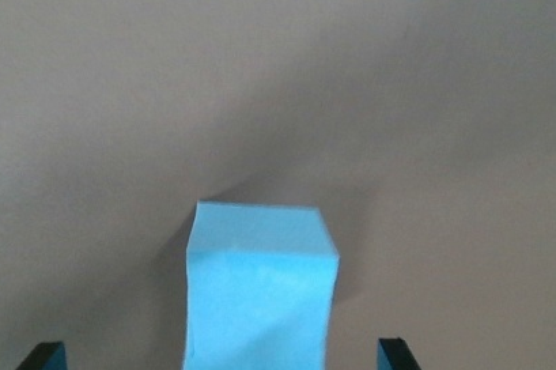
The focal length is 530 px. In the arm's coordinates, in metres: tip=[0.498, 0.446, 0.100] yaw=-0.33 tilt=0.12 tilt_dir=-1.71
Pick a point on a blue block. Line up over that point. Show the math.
Blue block: at (261, 263)
Spot straight below the gripper: (225, 305)
Gap right in the image ≈ 0.014 m
Gap up in the image ≈ 0.015 m
Image right, in the arm's axes = (cos(yaw), sin(yaw)) = (cos(-0.33), sin(-0.33)) = (0.946, -0.324)
Image up, in the arm's axes = (-sin(yaw), cos(yaw)) = (0.324, 0.946)
Move = gap right × image right + gap up × image up = 0.014 × (0.946, -0.324) + 0.015 × (0.324, 0.946) = (0.018, 0.010) m
Target = tip + move = (0.498, 0.446) + (0.018, 0.010) = (0.516, 0.456) m
Length of the move = √(0.018² + 0.010²) = 0.021 m
Lined up already (within 0.02 m)? 0.021 ≥ 0.02, so no
